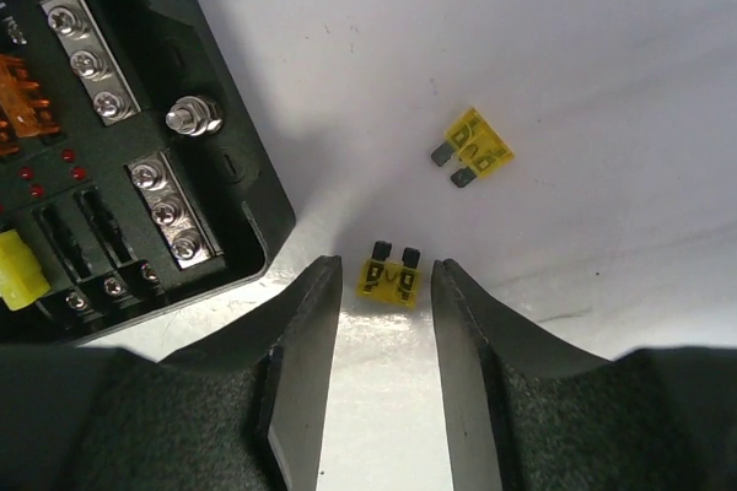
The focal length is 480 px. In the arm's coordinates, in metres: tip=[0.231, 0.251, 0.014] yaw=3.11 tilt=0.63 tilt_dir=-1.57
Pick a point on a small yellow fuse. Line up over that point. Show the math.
Small yellow fuse: at (21, 281)
Going straight down, the gripper lands at: (377, 265)
Offset right in the picture ≈ -0.089 m
Offset up in the picture ≈ 0.007 m, after correcting for the viewing angle (in raw pixels, the point is below the landing spot)
Picture right, in the arm's axes = (cos(yaw), sin(yaw)) = (cos(3.11), sin(3.11)) = (-1.000, 0.032)
Picture up, in the arm's axes = (-sin(yaw), cos(yaw)) = (-0.032, -1.000)
Move = offset right * picture right + offset up * picture up = -0.089 * (-1.000, 0.032) + 0.007 * (-0.032, -1.000) = (0.089, -0.010) m
New position = tip + move = (0.231, 0.251) + (0.089, -0.010) = (0.320, 0.241) m
Distance to move = sqrt(0.089^2 + (-0.010)^2) = 0.090 m
Already lined up (within 0.02 m)? 0.090 >= 0.02, so no
